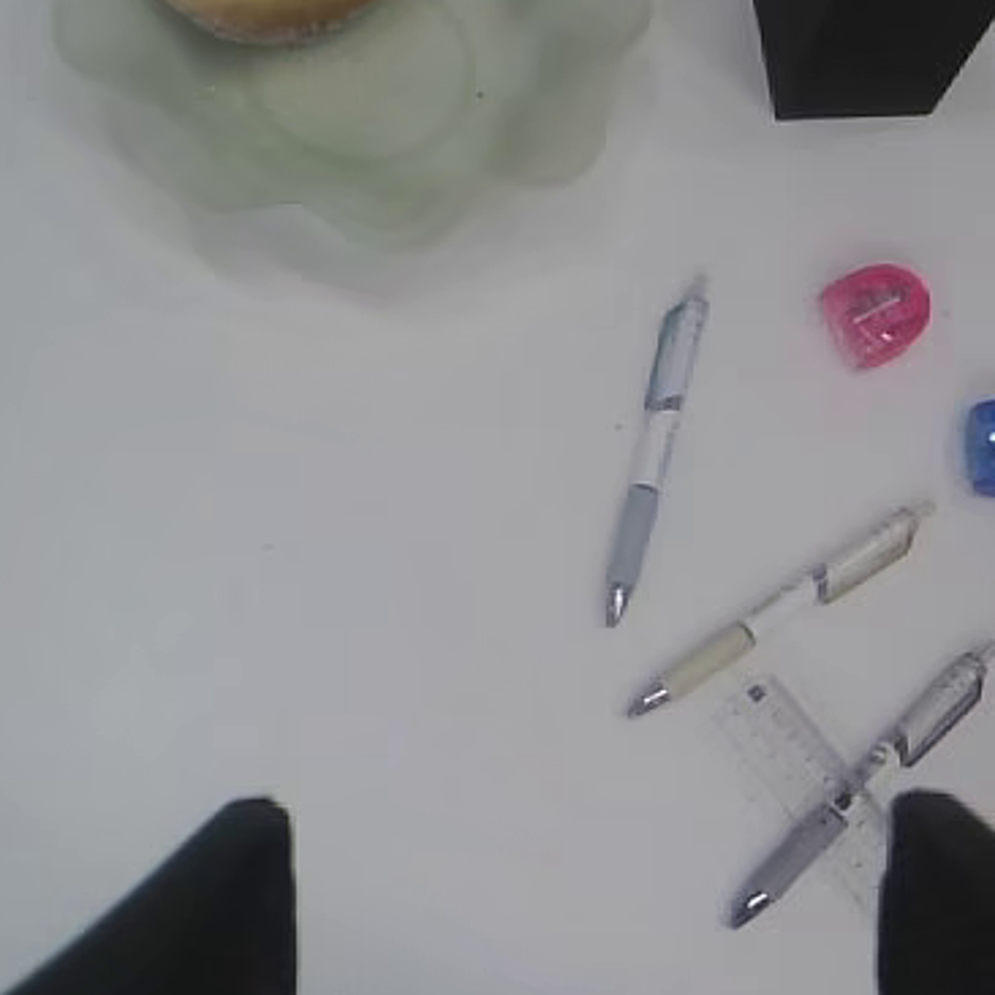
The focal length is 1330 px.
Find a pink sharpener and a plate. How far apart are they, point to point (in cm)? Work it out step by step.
Pink sharpener: pixel (879, 305), depth ≈ 53.1 cm
Plate: pixel (468, 82), depth ≈ 54.8 cm
Difference in the image plane ≈ 18.9 cm
Depth difference = 54.8 - 53.1 = 1.7 cm
Distance = sqrt(difference in the image plane^2 + depth difference^2) = sqrt(18.9^2 + 1.7^2) = 19.0 cm
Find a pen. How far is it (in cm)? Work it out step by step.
Location: (884, 545)
Opposite edges: (628, 713), (929, 516)
Size in pixels = sqrt((929 - 628)^2 + (713 - 516)^2) = 360 px
True size ≈ 14.4 cm
Depth = focal length * true size / size in pixels = 1330 * 14.4 / 360 = 53.2 cm
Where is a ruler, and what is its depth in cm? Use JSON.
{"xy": [789, 762], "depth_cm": 49.0}
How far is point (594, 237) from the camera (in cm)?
54.0
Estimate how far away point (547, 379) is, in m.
0.520
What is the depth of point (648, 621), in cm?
49.9
